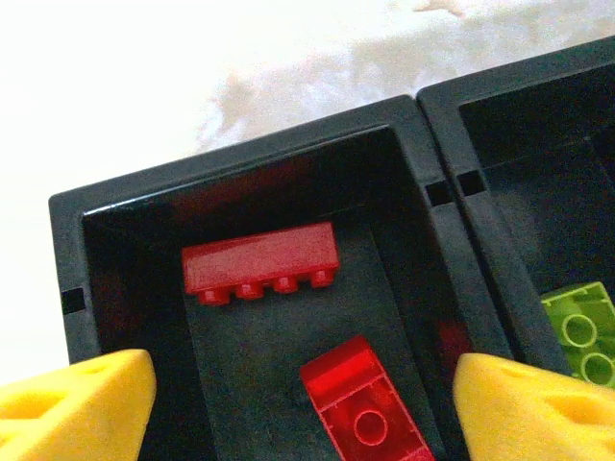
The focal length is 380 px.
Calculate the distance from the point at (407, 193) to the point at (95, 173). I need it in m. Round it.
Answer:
0.17
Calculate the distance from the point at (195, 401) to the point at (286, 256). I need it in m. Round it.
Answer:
0.07
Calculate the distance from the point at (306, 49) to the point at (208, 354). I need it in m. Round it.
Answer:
0.17
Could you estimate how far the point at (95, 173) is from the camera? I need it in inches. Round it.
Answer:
8
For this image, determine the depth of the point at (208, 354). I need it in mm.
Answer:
179
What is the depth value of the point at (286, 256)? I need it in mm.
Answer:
155
